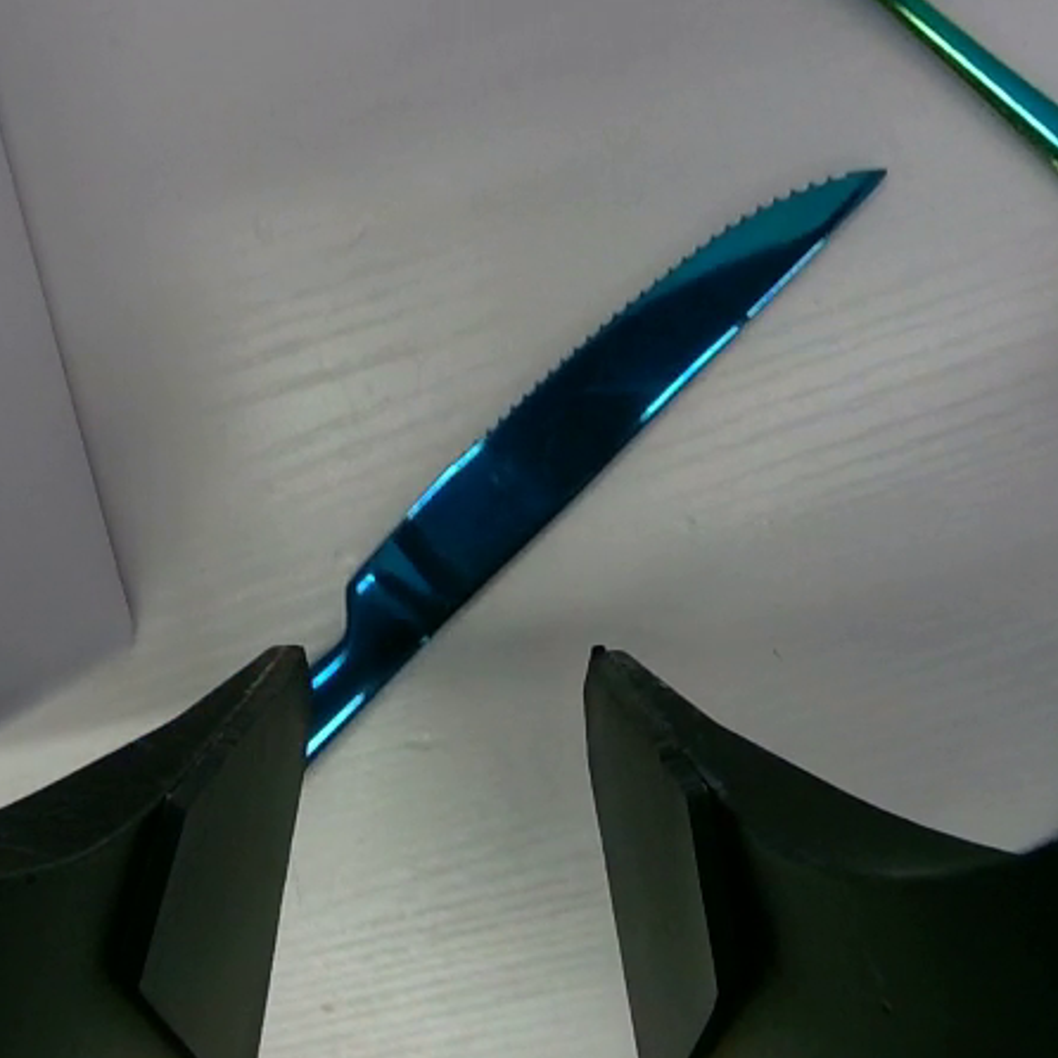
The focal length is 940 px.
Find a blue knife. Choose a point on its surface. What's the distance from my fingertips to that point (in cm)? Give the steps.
Where the fingertips would meet: at (442, 670), depth ≈ 14.9 cm
Blue knife: at (527, 470), depth ≈ 17.1 cm
Forward = object depth - fingertip depth = 17.1 - 14.9 = 2.2 cm
Right of the fingertips ≈ 1.6 cm
Down from the fingertips ≈ -3.3 cm
Total distance = sqrt(forward^2 + right^2 + down^2) = sqrt(2.2^2 + 1.6^2 + (-3.3)^2) = 4.3 cm
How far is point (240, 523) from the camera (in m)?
0.180
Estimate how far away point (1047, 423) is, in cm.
15.9
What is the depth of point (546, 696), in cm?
17.6
